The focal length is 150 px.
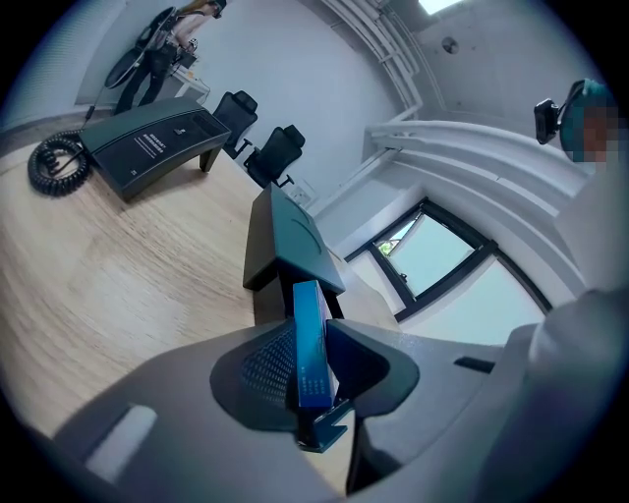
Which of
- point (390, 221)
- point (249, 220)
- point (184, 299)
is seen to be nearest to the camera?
point (184, 299)

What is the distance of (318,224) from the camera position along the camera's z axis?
7.534 ft

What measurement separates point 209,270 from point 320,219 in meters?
2.256

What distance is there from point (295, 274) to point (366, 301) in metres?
0.507

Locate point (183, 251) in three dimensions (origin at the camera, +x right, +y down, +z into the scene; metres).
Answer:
(-0.146, 0.004, 0.136)

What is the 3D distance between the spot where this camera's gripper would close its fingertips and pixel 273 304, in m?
0.064

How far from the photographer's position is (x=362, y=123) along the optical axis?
5.938ft

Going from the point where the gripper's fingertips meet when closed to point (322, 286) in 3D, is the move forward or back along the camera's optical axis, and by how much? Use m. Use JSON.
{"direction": "forward", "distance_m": 0.110}

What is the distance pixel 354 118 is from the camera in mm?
1752

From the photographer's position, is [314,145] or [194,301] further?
[314,145]

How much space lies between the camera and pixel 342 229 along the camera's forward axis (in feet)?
5.994

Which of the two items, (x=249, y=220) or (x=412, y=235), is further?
(x=412, y=235)

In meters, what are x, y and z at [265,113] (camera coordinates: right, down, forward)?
(-0.633, -1.811, 1.524)

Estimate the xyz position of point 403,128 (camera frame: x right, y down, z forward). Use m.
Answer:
(0.978, -1.312, 1.199)

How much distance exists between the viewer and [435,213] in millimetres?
1318

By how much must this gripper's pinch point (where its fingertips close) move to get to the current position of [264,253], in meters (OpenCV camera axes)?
(-0.066, -0.047, 0.064)

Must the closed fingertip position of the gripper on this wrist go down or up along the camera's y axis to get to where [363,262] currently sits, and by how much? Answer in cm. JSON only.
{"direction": "down", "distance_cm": 11.8}

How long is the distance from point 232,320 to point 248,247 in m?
0.118

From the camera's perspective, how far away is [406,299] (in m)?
1.156

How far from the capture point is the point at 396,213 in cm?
156.6

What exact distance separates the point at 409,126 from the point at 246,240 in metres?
1.853

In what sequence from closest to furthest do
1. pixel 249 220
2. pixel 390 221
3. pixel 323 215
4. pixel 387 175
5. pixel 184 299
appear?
pixel 184 299 → pixel 249 220 → pixel 390 221 → pixel 387 175 → pixel 323 215

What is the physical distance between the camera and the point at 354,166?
2.227m

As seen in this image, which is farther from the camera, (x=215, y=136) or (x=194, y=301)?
(x=215, y=136)

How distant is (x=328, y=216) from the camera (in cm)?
222.7

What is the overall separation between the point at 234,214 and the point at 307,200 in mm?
2253

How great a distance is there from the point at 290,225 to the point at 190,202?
0.163 meters
